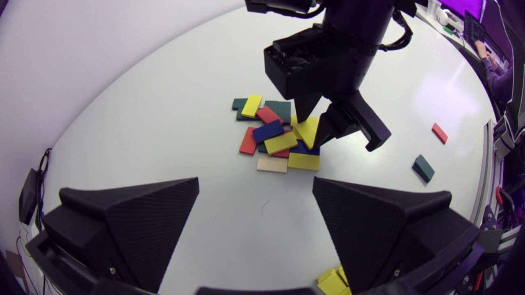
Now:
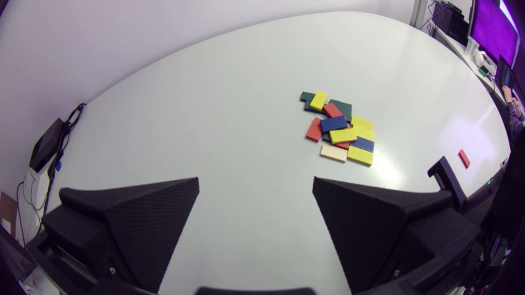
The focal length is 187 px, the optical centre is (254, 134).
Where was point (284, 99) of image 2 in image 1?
[216, 112]
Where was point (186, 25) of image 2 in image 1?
[122, 48]
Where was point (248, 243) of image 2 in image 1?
[200, 270]
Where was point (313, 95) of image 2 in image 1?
[245, 100]
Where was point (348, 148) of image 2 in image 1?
[288, 156]
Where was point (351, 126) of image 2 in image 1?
[290, 128]
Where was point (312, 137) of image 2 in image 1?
[246, 151]
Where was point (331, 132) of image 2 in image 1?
[266, 141]
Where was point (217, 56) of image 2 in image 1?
[154, 75]
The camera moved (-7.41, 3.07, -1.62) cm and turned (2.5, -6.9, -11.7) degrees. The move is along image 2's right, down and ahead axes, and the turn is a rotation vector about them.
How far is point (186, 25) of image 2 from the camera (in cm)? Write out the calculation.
In image 1: (122, 48)
Lens distortion: too large to triangulate
Estimated depth ≈ 49.6 cm
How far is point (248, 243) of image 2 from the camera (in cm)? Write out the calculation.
In image 1: (200, 270)
Lens distortion: too large to triangulate
Estimated depth ≈ 20.1 cm
